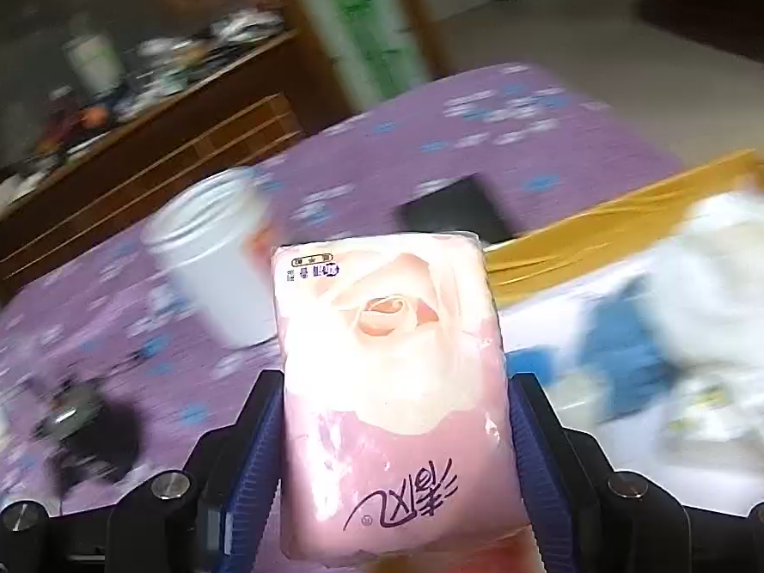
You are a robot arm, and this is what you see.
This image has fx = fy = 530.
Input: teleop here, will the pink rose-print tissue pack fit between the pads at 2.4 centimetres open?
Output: No.
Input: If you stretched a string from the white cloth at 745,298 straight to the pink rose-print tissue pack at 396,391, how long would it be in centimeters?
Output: Around 13.2 centimetres, point to point.
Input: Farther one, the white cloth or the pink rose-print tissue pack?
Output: The white cloth is further.
